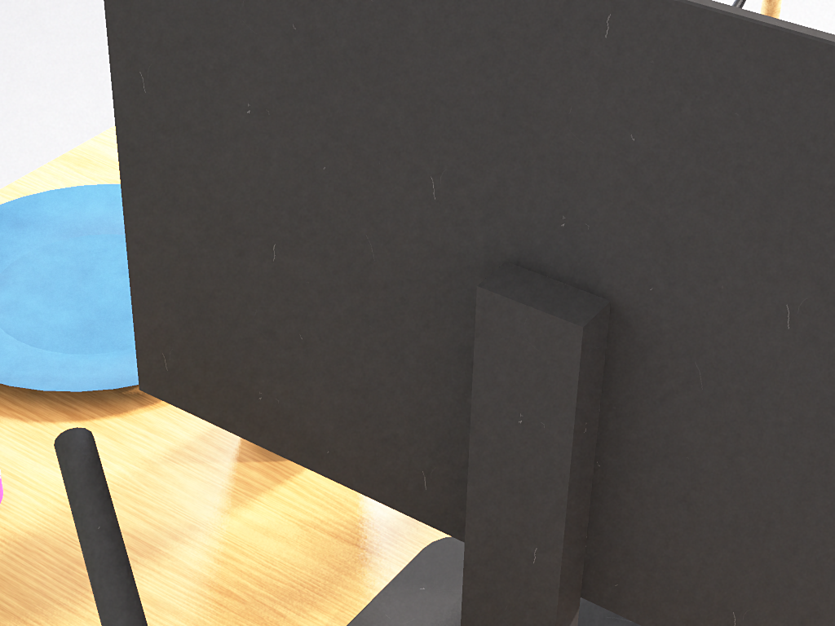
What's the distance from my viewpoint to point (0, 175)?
Close to 280.4 centimeters.
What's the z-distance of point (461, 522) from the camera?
It's 90.3 centimeters away.
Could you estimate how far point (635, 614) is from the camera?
Roughly 86.1 centimeters.
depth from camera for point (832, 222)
68.7 centimeters or so.
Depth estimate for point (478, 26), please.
It's roughly 74.2 centimeters from the lens.
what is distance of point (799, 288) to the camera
About 71.2 centimeters.
